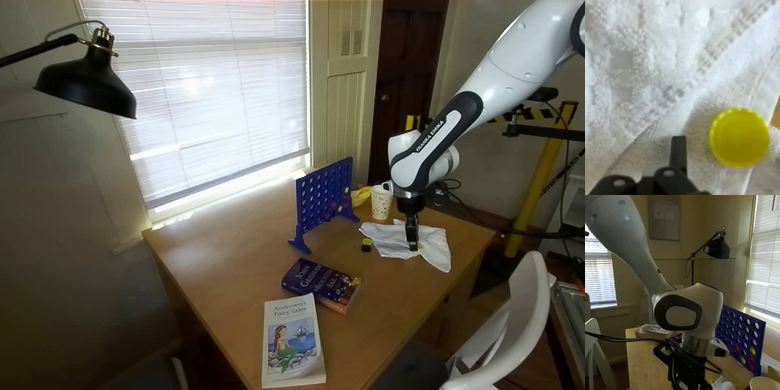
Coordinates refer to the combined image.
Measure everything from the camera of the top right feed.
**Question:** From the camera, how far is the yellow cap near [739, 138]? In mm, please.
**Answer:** 161 mm, roughly.

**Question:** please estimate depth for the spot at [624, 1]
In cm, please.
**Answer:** It's about 12.5 cm away.

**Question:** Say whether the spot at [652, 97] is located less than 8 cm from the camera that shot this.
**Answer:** Nope

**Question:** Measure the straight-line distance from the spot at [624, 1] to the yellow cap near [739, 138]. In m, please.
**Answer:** Just about 0.086 m.

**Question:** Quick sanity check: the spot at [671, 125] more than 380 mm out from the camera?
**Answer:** Nope

